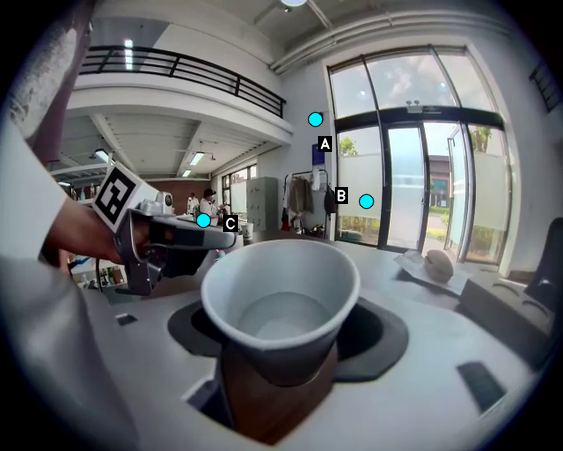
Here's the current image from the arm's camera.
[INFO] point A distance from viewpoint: 2.4 m
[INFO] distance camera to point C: 2.5 m
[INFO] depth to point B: 2.3 m
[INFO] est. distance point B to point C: 3.3 m
